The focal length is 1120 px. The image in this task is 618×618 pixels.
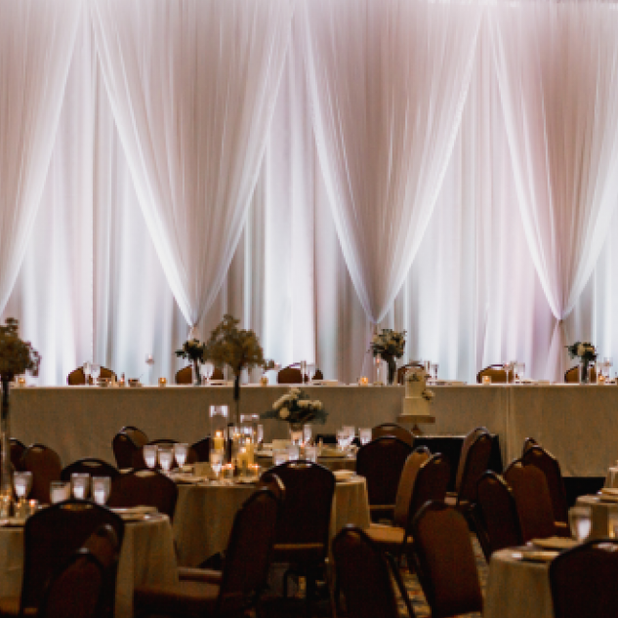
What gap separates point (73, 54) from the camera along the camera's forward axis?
1251cm

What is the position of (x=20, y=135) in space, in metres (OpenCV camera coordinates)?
(-3.13, -1.89, 12.08)

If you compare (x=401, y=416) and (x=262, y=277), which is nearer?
(x=401, y=416)

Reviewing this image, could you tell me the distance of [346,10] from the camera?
1274 cm

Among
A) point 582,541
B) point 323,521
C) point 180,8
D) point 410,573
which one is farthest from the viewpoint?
point 180,8

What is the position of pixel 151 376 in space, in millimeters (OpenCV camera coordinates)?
(-1759, 754, 12442)

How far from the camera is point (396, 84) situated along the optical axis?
1278 centimetres

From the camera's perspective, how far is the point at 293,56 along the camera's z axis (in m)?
13.0

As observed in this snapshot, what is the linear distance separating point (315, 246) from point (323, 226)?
10.1 inches

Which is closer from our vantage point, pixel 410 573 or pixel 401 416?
pixel 410 573

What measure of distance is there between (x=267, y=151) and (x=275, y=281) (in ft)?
4.98

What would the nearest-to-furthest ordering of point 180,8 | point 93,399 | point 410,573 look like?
point 410,573
point 93,399
point 180,8

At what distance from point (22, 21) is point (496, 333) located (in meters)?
6.46

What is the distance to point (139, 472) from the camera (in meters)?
5.48

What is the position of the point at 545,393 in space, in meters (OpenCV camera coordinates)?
(2.05, 0.74, 9.70)

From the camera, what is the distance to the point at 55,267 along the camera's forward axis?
1248 cm

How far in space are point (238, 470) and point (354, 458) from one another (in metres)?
1.32

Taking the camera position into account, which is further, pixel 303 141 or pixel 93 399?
pixel 303 141

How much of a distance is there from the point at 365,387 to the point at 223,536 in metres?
3.86

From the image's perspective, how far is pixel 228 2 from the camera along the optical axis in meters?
12.5

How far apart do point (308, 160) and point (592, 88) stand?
11.3 ft

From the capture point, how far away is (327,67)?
12694 millimetres

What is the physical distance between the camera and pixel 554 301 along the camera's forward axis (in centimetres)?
1327
